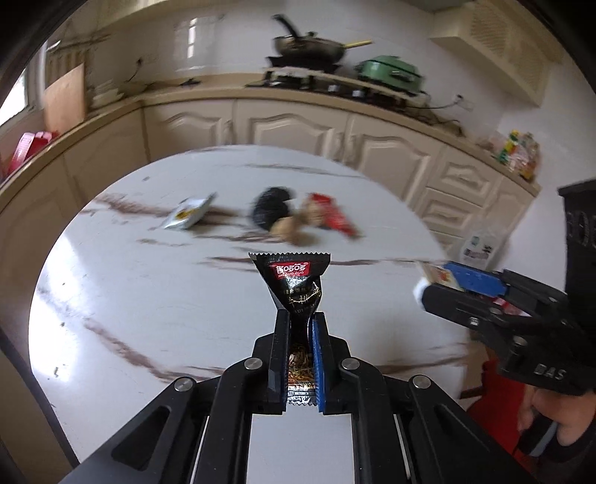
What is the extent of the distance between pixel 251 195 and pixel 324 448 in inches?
14.01

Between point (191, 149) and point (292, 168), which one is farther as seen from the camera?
point (191, 149)

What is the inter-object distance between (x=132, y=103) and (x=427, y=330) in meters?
1.10

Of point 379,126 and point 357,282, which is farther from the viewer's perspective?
point 379,126

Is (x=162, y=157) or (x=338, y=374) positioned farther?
(x=162, y=157)

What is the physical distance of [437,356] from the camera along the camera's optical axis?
219 millimetres

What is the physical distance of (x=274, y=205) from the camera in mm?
317

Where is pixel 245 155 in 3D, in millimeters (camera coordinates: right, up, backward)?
(-119, 217, -465)

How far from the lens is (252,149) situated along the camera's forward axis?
489mm

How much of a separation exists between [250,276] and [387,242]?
0.20 meters

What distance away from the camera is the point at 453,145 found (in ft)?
2.62

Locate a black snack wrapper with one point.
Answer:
(294, 275)

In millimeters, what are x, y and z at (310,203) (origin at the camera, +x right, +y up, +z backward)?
(16, 78, -341)

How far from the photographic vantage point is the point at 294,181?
1.352 feet

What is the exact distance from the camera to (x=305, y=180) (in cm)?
42.2

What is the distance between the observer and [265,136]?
0.82 meters

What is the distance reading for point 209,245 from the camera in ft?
0.94

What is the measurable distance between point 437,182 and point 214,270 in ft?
3.58

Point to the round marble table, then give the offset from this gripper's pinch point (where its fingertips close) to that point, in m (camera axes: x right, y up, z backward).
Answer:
(130, 298), offset (-0.194, -0.013, -0.085)
